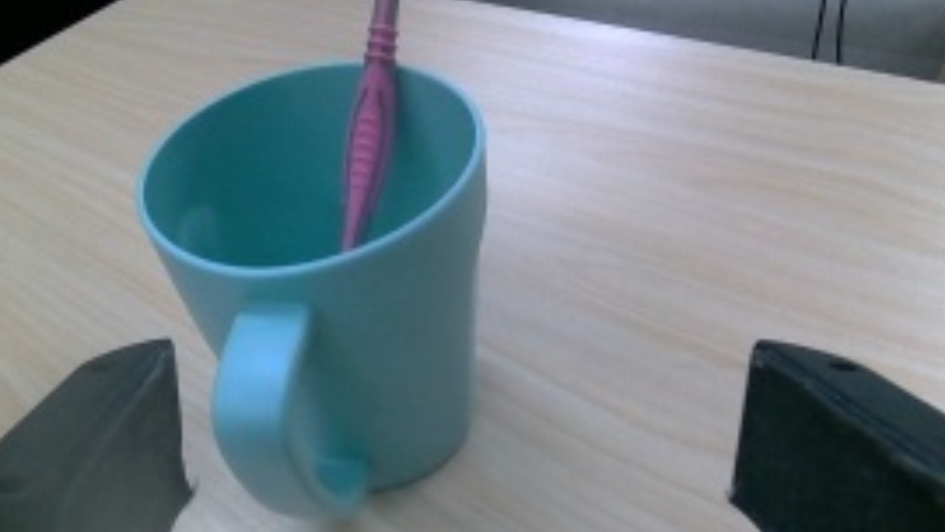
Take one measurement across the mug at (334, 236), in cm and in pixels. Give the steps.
True size ~ 12.4 cm
Endpoints: (279, 73), (416, 477)
Apparent size = sqrt((416 - 279)**2 + (477 - 73)**2) = 427 px
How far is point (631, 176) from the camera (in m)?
0.322
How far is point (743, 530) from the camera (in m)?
0.209
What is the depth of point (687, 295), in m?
0.271
